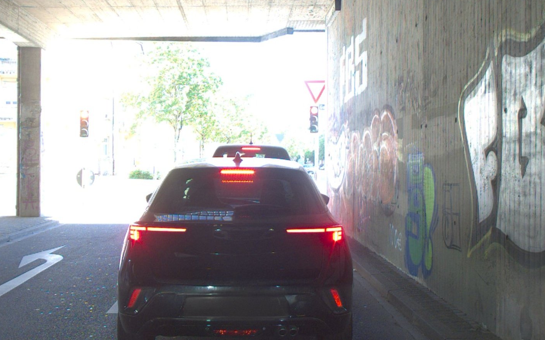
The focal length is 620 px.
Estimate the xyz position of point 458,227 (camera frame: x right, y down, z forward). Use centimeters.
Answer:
(190, 56, 639)

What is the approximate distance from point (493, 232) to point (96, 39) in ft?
46.7

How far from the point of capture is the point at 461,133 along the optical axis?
627 cm

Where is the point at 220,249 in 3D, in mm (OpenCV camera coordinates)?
(-356, 518, 4273)

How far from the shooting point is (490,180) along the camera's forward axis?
5.57 meters

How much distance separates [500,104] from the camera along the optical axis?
17.5ft

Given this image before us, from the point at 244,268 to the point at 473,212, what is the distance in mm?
2775

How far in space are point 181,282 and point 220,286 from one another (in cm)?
28

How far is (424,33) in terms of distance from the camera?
24.6ft

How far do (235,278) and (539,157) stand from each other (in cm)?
240

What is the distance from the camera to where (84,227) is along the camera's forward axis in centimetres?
1422

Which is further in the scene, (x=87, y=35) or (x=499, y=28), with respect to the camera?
(x=87, y=35)

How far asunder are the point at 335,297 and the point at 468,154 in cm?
244

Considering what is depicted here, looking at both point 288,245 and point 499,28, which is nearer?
point 288,245

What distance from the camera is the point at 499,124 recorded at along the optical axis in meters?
5.36

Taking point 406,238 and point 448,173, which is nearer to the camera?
point 448,173

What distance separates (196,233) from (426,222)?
3.88 meters

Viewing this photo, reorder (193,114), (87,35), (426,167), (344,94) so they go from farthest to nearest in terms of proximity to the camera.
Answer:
(193,114)
(87,35)
(344,94)
(426,167)

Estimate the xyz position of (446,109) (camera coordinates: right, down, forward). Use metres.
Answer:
(1.89, -0.62, 6.73)

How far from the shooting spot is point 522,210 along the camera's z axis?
4.95 meters

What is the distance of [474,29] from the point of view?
587 cm

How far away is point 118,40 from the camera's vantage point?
57.3 ft

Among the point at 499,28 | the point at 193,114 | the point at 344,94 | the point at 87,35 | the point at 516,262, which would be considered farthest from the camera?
the point at 193,114
